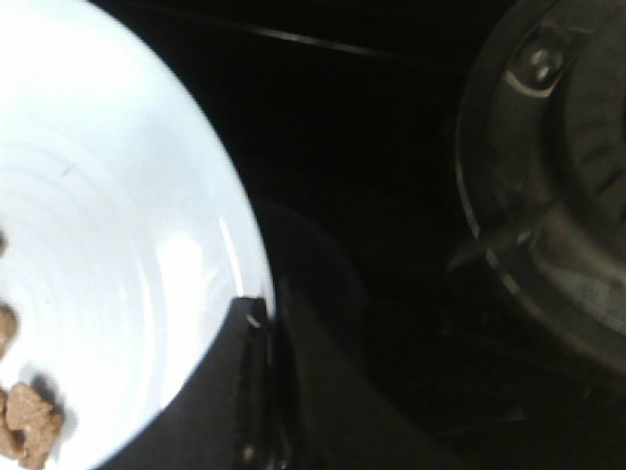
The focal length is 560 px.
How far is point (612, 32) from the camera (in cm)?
20.9
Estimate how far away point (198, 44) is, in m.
0.286
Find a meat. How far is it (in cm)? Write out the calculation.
Location: (33, 416)
Edge pixels: (18, 430), (60, 416)
Apparent size = √((60 - 18)² + (430 - 416)²) = 44 px
Real size ≈ 1.2 cm
Depth = focal length · real size / apparent size = 560 · 1.2 / 44 = 15.3 cm
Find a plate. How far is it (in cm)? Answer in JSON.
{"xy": [111, 195], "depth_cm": 14.5}
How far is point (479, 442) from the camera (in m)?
0.214
